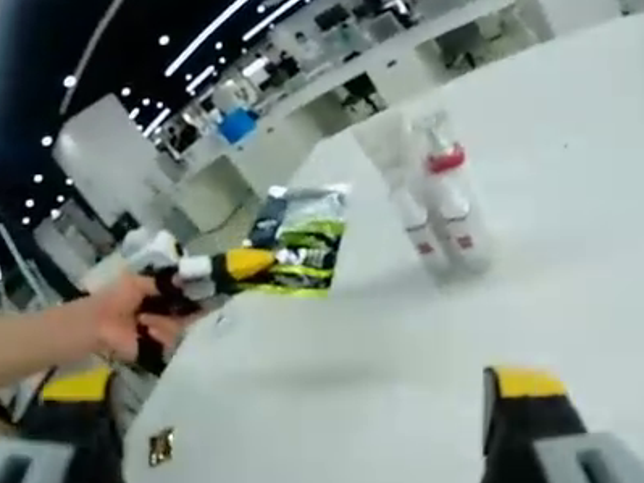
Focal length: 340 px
the spot at pixel x=438, y=294 distance from lens: 35.7cm
estimated depth of the bottles at x=436, y=209: 31.8cm
distance camera to the spot at pixel x=228, y=25: 465.3cm
farther object (the spot at pixel x=355, y=67 | the spot at pixel x=326, y=409): the spot at pixel x=355, y=67
the spot at pixel x=438, y=294 to the bottles at x=436, y=209 straight line: 10.0cm
d(the spot at pixel x=326, y=409, the spot at pixel x=284, y=461): 7.2cm
the spot at pixel x=284, y=461 camera range: 29.2cm
